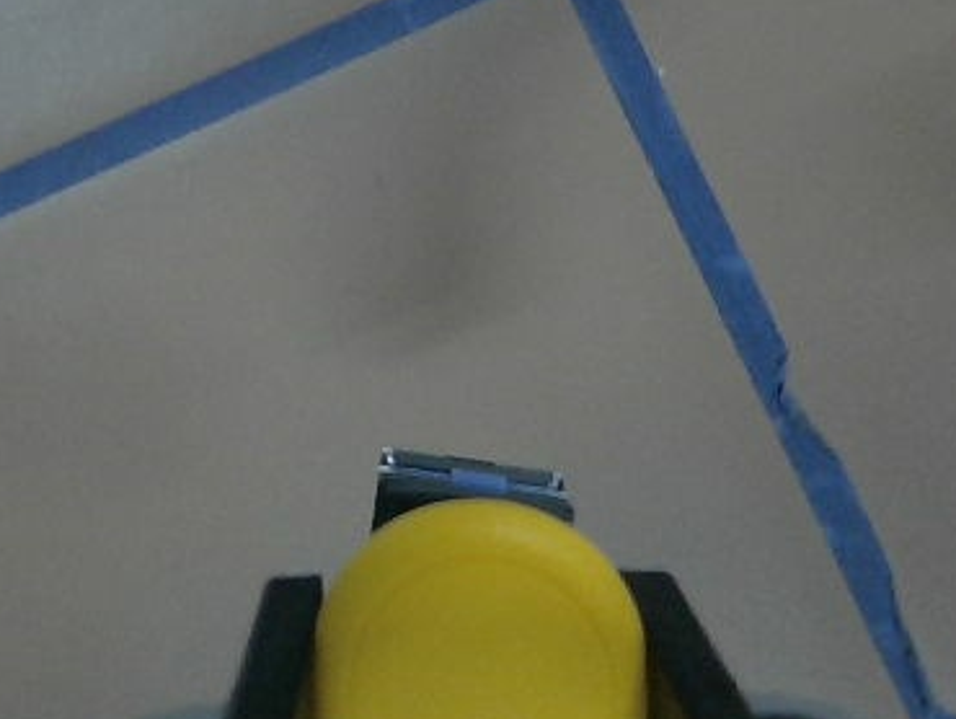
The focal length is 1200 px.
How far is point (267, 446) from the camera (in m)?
0.27
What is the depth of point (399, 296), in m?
0.27
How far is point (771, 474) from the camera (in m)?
0.26
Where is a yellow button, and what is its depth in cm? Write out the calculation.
Position in the image: (479, 637)
Edges: (316, 668), (644, 668)
Size in pixels = 644 − 316 = 328 px
Real size ≈ 3.8 cm
Distance = focal length × real size ÷ size in pixels = 1200 × 3.8 ÷ 328 = 13.9 cm
